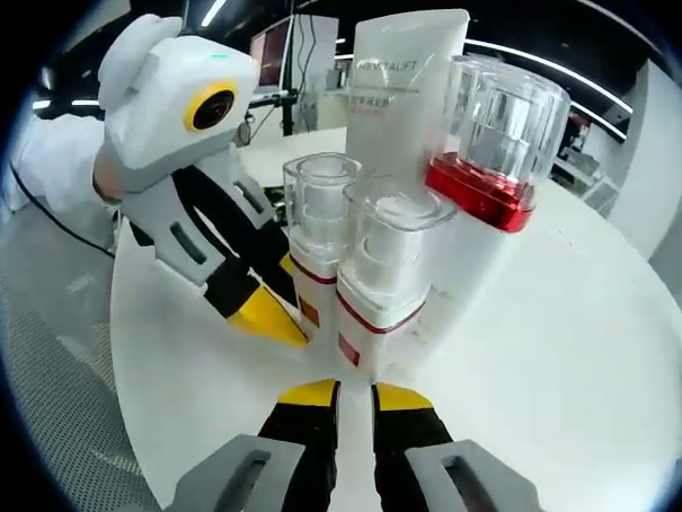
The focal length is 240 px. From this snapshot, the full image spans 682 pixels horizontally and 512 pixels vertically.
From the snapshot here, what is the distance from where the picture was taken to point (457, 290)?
0.078 metres

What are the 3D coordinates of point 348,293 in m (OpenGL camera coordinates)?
(0.003, -0.013, -0.079)

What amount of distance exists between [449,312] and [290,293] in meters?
0.099

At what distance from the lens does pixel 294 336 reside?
129 mm

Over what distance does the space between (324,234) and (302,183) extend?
1.9 centimetres

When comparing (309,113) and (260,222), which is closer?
(260,222)

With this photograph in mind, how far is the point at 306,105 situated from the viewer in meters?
3.337

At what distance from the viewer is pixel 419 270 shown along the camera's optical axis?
68 mm

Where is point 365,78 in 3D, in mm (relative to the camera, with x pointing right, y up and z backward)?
(9, 77, -82)

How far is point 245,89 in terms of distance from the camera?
0.086 m

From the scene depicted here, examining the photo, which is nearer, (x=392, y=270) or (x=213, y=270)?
(x=392, y=270)

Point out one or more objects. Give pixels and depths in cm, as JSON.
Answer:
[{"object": "tall white Revitalift tube", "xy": [406, 91], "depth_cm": 7.0}, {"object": "red-collared bottle", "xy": [489, 160], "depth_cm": 5.7}]

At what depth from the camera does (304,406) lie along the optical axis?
0.255 feet

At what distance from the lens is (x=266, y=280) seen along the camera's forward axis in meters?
0.153

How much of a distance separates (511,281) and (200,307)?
0.998 feet

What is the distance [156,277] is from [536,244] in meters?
0.489

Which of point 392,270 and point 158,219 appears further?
point 158,219

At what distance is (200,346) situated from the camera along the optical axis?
0.488ft
